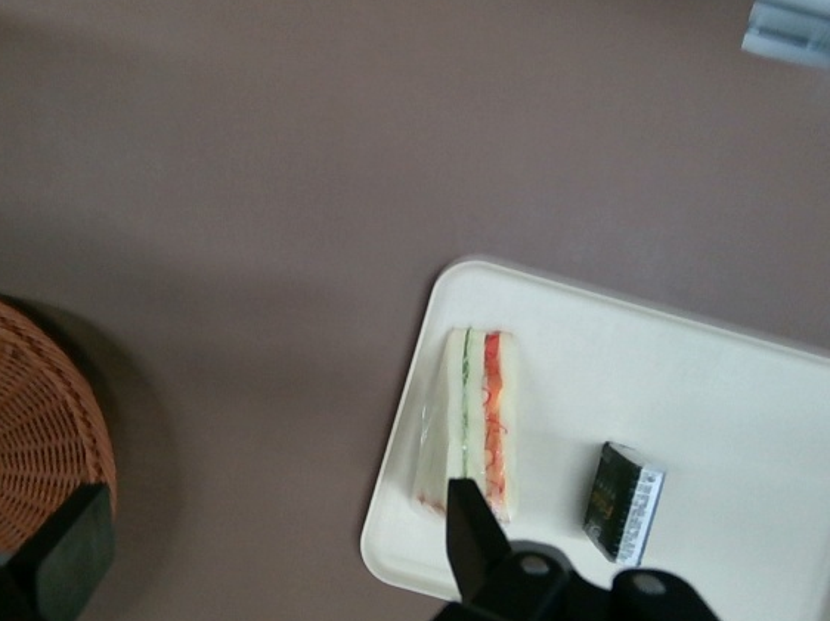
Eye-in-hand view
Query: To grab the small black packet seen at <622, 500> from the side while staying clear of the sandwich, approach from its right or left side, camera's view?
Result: right
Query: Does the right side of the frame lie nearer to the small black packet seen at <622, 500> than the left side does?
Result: yes
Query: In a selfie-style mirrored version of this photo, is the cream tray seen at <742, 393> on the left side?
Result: yes
